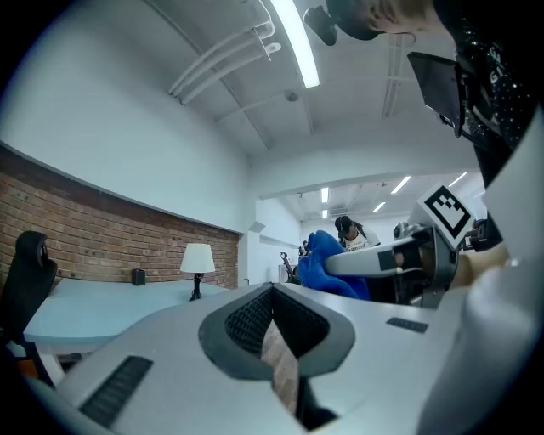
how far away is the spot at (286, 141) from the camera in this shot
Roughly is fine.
Depth: 244 centimetres.
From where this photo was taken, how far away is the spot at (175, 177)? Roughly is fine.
Depth: 113 centimetres.
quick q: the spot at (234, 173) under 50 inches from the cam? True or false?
False.
